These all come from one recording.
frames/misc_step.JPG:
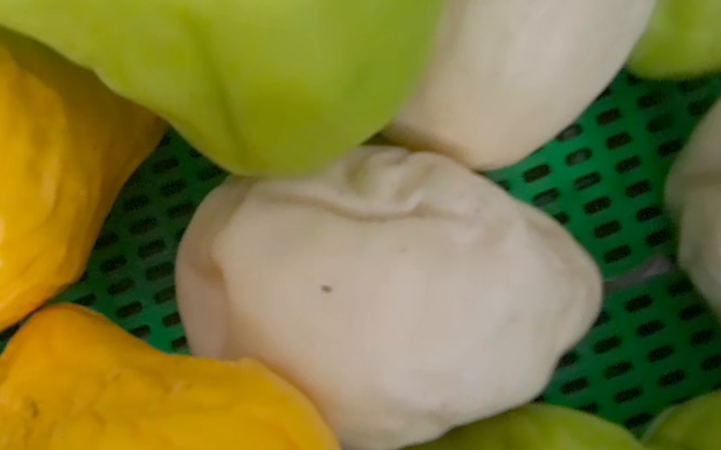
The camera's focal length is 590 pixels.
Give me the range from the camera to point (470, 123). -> Its depth is about 4.9 in.
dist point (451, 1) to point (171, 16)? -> I get 2.0 in.
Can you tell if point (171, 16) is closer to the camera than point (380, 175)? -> Yes
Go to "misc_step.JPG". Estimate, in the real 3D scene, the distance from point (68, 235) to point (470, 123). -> That's roughly 3.1 in.
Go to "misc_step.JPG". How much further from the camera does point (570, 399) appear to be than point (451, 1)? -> About 2.5 in further away.
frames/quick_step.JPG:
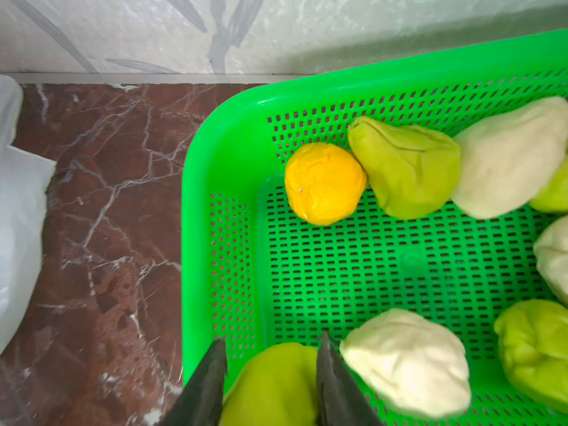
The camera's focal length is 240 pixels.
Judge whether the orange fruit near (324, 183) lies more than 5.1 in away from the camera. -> Yes
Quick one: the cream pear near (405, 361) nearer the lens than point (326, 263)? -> Yes
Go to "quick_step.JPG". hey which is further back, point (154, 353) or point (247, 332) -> My answer is point (154, 353).
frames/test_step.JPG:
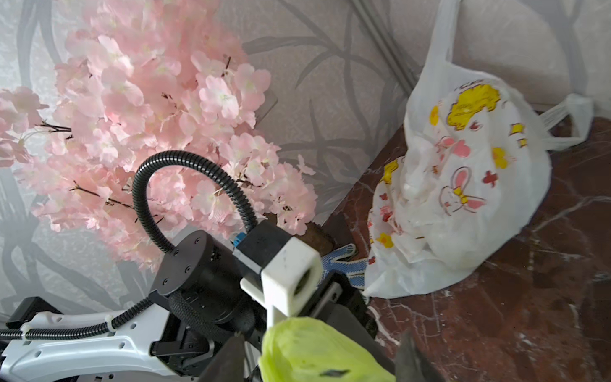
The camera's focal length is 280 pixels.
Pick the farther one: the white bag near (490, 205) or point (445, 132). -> Point (445, 132) is deeper.
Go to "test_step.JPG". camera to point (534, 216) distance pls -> Roughly 16.6 in from the viewpoint.
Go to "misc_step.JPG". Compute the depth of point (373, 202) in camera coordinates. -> Its depth is about 4.5 in.
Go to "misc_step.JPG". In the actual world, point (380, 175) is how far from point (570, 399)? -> approx 3.6 in
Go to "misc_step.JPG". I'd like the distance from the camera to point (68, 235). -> Looks like 4.1 in.
